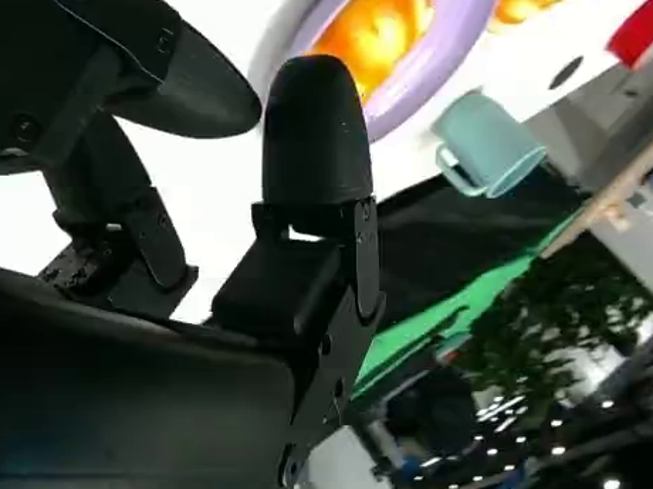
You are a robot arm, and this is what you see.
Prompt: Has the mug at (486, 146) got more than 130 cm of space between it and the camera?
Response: No

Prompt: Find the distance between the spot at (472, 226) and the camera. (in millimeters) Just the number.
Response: 1125

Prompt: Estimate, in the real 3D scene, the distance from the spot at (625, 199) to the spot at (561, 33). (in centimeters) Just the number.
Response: 199.6

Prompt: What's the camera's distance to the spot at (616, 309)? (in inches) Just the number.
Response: 152.5

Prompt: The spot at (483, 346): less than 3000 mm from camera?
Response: No

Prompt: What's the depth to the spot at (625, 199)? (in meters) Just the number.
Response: 2.355

